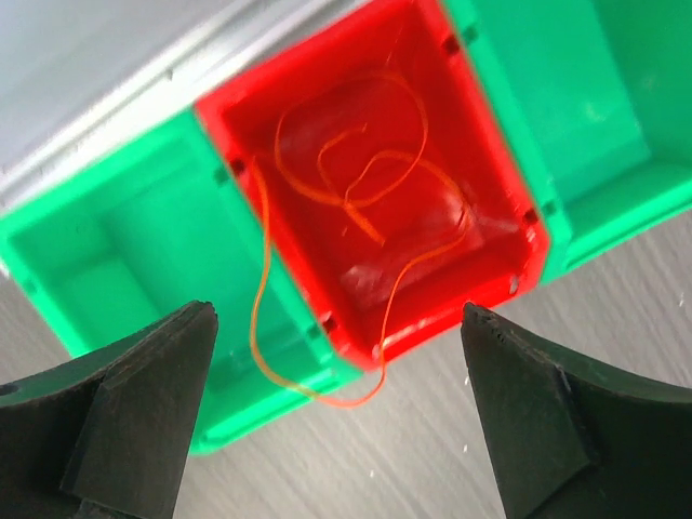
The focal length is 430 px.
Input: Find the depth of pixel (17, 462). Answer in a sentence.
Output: I'd estimate 59 mm.
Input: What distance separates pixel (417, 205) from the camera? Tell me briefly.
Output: Around 278 mm.
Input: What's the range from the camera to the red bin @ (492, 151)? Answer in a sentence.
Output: The camera is 198 mm from the red bin @ (492, 151).
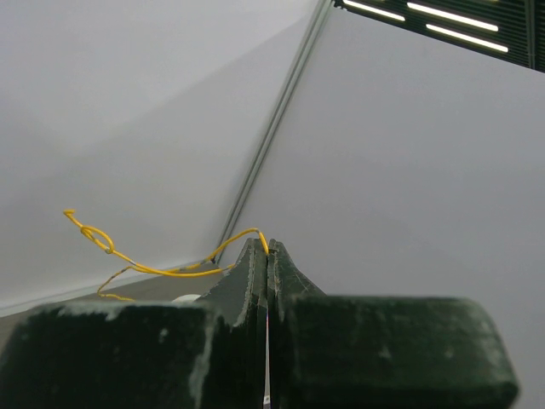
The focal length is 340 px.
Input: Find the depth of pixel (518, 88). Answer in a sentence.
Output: I'd estimate 686 mm.
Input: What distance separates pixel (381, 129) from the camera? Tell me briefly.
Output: Around 867 mm.
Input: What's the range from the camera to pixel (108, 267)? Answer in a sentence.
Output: The camera is 923 mm from pixel (108, 267).
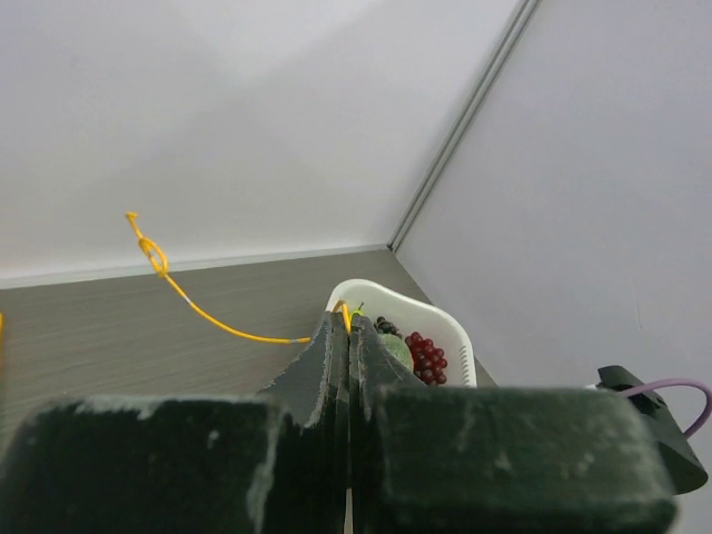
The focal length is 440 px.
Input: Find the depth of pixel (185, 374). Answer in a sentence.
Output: I'd estimate 739 mm.
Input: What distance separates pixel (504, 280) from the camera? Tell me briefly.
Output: Around 1022 mm.
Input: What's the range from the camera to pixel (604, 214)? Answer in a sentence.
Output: The camera is 828 mm from pixel (604, 214).
